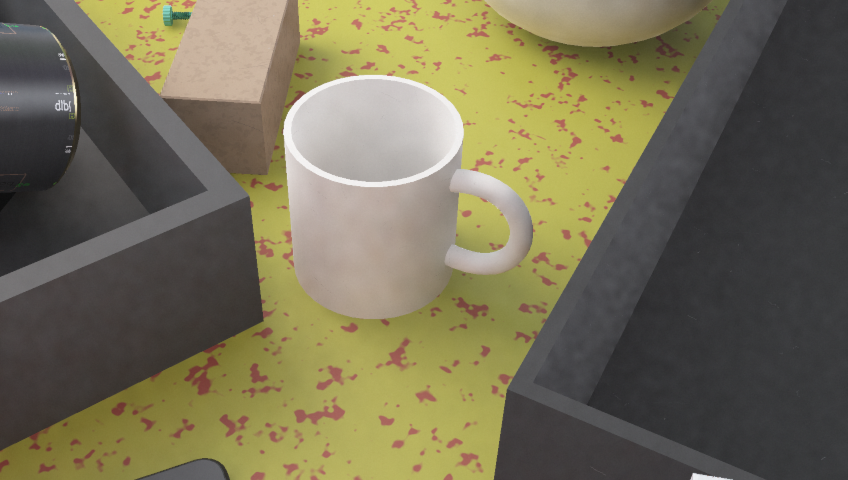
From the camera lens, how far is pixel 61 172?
45.1 cm

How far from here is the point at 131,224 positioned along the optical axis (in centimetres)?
39.4

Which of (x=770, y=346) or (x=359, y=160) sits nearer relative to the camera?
(x=770, y=346)

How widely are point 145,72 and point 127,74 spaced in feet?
0.435

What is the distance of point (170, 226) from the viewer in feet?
1.291

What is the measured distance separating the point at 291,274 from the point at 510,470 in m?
0.198

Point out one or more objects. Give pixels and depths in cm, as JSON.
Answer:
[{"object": "box", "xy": [235, 78], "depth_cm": 51.0}]

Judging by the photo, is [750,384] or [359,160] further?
[359,160]

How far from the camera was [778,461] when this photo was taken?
412 millimetres

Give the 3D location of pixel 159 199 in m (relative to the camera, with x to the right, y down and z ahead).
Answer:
(-0.122, -0.019, 0.476)

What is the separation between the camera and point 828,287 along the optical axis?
482 mm

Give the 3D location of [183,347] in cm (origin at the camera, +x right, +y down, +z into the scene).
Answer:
(-10.2, 4.5, 43.7)

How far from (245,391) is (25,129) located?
0.141 m

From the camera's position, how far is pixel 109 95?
1.557ft

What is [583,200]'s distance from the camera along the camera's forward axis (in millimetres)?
525

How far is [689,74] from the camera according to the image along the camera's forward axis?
1.308 ft

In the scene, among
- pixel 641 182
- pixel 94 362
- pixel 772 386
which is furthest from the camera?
pixel 772 386

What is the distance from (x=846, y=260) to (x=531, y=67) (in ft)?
0.690
